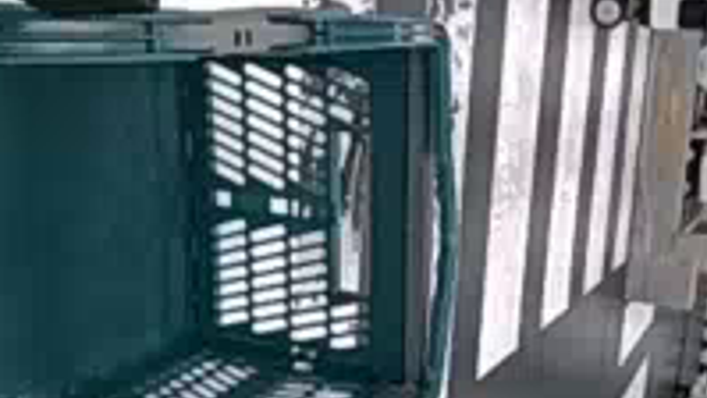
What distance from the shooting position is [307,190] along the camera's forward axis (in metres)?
0.42

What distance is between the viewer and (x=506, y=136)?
3159 millimetres

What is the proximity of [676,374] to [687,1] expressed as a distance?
8961mm

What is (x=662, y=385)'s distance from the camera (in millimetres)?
9841

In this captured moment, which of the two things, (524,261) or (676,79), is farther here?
(676,79)

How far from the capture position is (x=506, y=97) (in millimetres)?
3106

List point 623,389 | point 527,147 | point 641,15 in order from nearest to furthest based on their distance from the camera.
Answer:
point 527,147 < point 641,15 < point 623,389

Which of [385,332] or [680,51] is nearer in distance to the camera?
[385,332]

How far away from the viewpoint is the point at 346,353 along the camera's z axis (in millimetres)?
431

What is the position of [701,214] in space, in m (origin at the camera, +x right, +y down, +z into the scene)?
(4.259, 0.188, 8.996)

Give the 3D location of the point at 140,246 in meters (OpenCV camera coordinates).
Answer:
(-0.113, 0.026, 0.430)

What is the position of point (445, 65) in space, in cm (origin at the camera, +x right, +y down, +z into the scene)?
(4.5, -6.4, 37.3)

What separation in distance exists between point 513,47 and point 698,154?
6.11 metres

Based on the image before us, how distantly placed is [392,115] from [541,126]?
10.875 feet

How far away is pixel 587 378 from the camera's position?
5.29 metres

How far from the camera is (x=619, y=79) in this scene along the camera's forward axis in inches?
196.12

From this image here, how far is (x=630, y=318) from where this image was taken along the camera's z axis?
6660mm

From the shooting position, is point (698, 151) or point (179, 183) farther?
point (698, 151)

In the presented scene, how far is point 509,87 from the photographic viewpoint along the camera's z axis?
123.94 inches

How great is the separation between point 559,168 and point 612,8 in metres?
0.95

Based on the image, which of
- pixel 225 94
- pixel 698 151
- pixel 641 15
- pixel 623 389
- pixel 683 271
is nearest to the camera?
pixel 225 94

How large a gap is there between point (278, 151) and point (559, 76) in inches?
139.28

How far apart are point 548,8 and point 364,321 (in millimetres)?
3311
